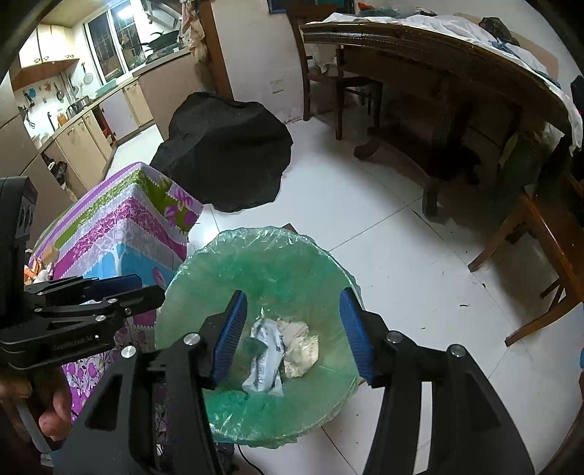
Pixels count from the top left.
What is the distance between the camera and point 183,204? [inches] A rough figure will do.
22in.
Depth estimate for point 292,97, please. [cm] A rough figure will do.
140cm.
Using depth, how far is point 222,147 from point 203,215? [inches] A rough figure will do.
14in.
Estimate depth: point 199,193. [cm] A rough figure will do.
100cm.
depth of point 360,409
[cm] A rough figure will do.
49cm.
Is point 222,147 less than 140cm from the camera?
Yes.
